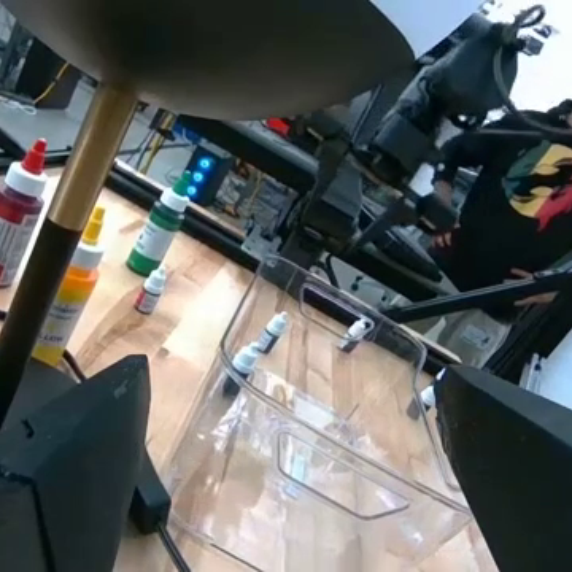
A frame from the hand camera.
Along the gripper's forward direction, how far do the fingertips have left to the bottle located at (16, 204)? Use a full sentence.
For the fingertips to be even with the bottle located at (16, 204), the arm must advance 0.295 meters.
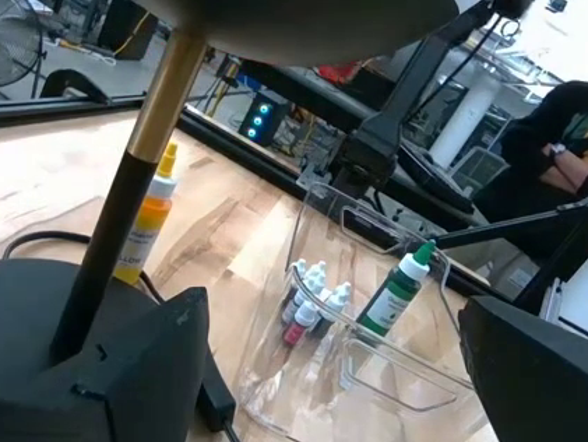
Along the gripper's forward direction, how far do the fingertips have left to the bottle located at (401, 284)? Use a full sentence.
For the fingertips to be even with the bottle located at (401, 284), the arm must advance 0.255 meters.
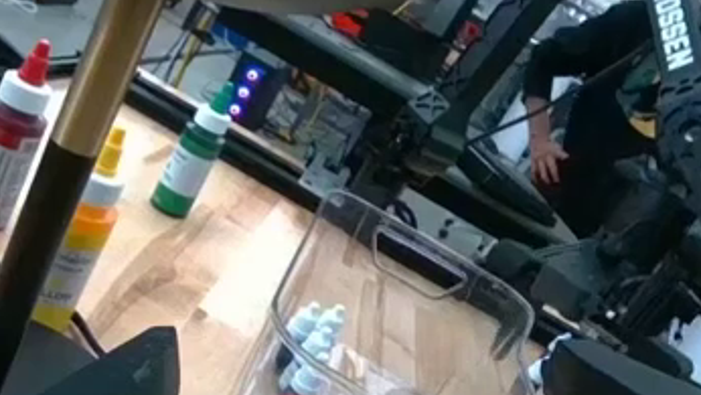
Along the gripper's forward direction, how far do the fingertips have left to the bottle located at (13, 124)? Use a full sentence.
For the fingertips to be even with the bottle located at (13, 124), the arm must advance 0.296 meters.
